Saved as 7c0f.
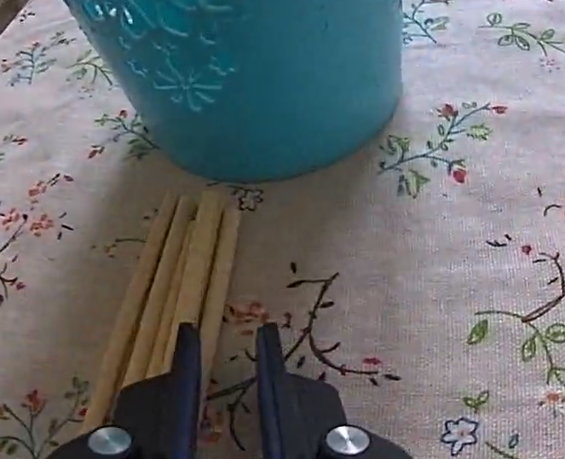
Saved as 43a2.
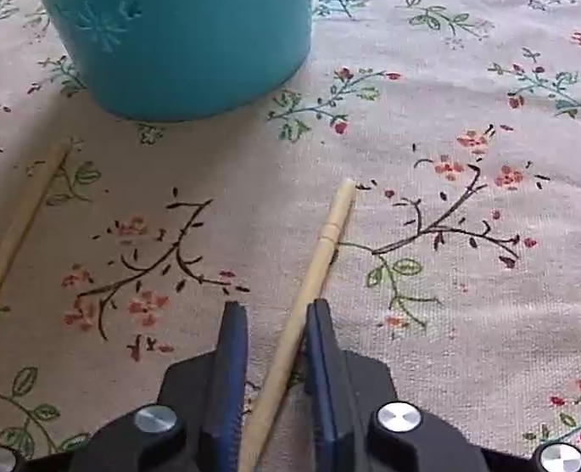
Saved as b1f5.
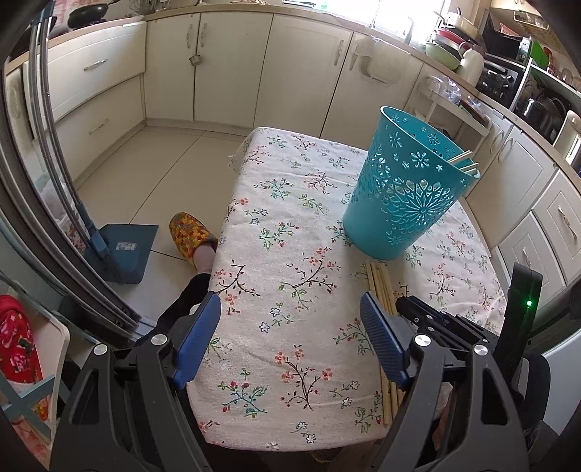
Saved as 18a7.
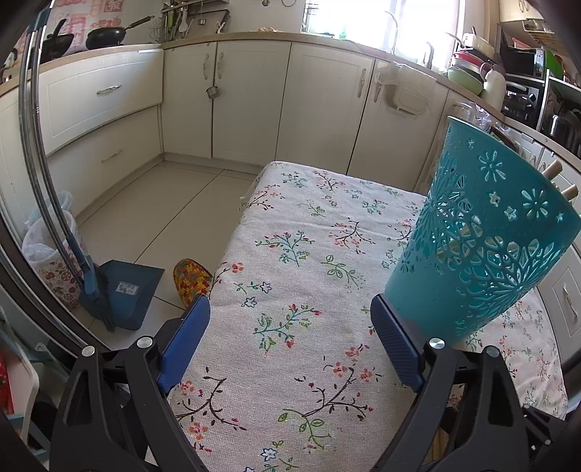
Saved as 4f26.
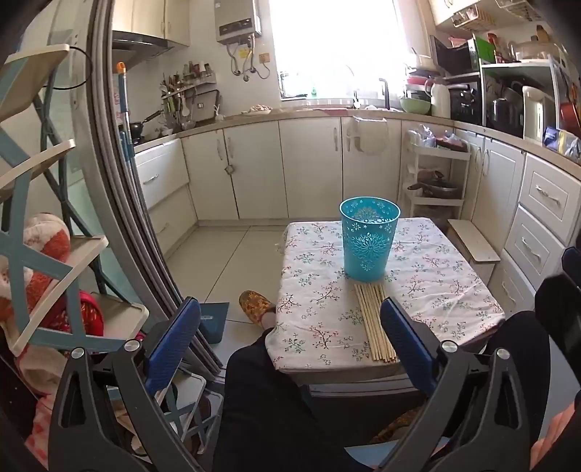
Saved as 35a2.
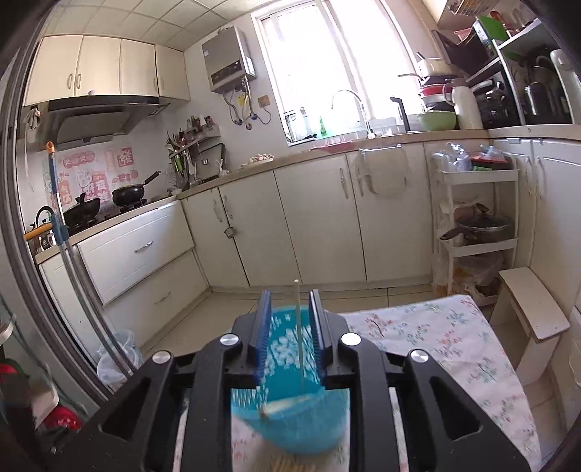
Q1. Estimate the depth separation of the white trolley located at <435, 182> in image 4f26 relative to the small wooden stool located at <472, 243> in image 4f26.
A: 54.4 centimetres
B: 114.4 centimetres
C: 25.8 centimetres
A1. C

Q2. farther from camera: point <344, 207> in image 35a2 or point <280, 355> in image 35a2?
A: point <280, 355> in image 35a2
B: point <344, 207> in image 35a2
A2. B

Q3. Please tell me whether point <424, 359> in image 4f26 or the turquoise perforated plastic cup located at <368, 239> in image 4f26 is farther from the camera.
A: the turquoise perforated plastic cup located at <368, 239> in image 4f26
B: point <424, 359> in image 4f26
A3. A

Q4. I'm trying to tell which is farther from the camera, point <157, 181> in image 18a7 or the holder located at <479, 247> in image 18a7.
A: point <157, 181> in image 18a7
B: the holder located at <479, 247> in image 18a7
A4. A

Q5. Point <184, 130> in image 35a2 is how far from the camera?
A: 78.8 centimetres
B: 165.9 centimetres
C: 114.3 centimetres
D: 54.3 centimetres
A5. B

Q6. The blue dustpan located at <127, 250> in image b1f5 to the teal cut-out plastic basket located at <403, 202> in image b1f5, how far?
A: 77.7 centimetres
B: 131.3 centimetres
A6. A

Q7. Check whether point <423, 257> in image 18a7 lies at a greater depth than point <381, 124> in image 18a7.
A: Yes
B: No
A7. B

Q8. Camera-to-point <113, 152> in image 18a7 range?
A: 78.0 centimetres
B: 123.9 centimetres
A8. A

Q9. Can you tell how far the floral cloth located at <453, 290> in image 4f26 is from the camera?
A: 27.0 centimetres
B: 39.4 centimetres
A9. B

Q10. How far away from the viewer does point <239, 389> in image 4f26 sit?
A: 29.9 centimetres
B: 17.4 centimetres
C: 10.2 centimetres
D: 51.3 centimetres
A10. A

